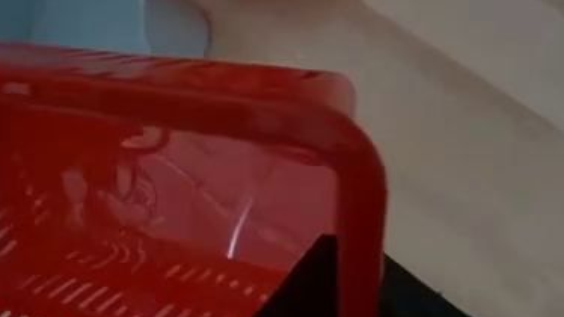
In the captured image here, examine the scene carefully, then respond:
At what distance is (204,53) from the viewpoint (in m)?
0.300

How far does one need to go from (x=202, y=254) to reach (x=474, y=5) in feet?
0.628

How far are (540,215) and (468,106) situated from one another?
0.224 ft

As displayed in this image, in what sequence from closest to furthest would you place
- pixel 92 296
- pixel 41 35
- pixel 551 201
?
1. pixel 92 296
2. pixel 551 201
3. pixel 41 35

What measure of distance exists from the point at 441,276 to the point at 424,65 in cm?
11.7

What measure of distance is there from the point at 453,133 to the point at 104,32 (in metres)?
0.229

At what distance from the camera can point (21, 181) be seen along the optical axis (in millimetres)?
157

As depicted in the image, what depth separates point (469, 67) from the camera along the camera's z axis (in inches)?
10.04

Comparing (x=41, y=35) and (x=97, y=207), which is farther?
(x=41, y=35)

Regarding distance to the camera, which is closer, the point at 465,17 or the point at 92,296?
the point at 92,296

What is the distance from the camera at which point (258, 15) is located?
292 mm

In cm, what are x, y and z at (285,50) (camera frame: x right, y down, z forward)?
(0.3, -6.3, 28.8)

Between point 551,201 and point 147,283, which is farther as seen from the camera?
point 551,201

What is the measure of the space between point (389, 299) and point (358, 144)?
26mm

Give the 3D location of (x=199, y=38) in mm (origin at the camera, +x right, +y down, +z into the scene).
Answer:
(-47, -70, 290)

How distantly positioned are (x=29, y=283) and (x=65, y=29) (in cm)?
22.6

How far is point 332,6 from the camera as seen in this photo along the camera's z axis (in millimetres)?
277

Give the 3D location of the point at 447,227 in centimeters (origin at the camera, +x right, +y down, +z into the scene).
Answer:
(9.1, 3.8, 26.4)

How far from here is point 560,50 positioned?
240mm

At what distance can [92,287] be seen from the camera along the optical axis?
15.8cm

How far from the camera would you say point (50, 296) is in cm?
15.8

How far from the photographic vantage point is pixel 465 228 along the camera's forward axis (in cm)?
26.1

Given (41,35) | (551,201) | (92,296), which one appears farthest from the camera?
(41,35)
